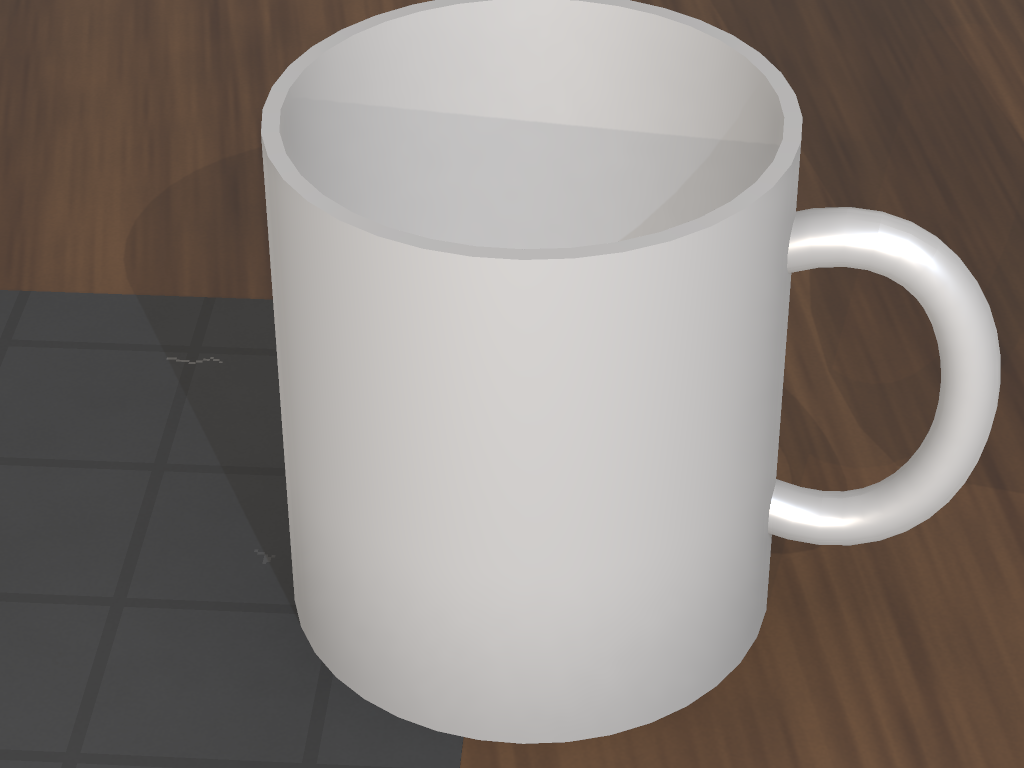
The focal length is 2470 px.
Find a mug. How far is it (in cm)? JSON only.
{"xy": [562, 397], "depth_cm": 38.7}
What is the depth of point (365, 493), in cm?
41.0
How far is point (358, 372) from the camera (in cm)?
39.6
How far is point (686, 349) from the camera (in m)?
0.390
